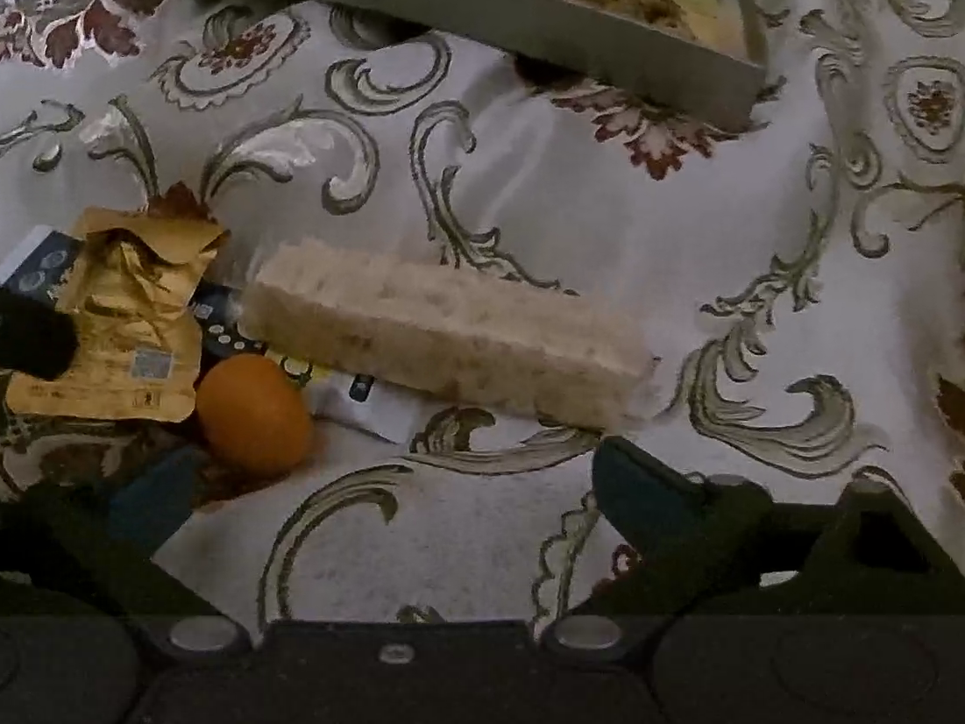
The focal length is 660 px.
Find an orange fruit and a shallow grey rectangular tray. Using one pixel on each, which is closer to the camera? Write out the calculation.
Orange fruit: at (251, 412), depth ≈ 18.2 cm
Shallow grey rectangular tray: at (708, 84), depth ≈ 26.0 cm
Depths: 18.2 < 26.0
Closer: orange fruit
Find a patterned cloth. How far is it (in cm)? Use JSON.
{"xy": [860, 281], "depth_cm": 23.9}
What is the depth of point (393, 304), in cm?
20.1
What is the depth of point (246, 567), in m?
0.152
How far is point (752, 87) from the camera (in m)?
0.253
